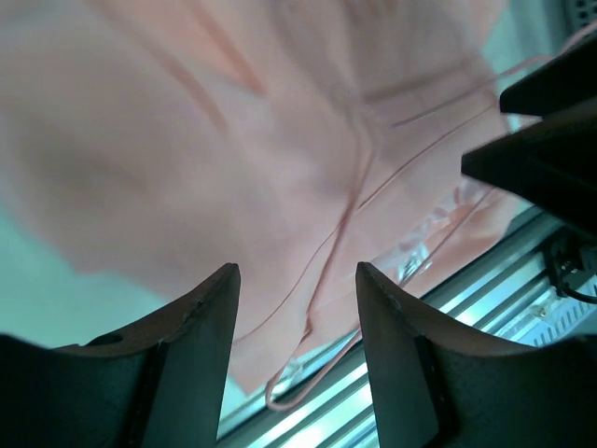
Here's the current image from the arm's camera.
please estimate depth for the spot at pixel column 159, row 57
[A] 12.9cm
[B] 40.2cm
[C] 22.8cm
[C]
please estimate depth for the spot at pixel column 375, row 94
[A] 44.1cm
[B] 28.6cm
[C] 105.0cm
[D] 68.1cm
[B]
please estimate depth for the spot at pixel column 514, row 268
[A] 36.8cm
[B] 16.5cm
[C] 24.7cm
[A]
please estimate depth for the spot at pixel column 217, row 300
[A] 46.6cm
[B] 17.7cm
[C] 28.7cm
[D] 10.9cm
[D]
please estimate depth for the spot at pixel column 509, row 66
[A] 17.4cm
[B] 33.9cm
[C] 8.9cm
[B]
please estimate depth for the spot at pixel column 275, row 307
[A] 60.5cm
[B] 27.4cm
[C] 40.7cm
[B]
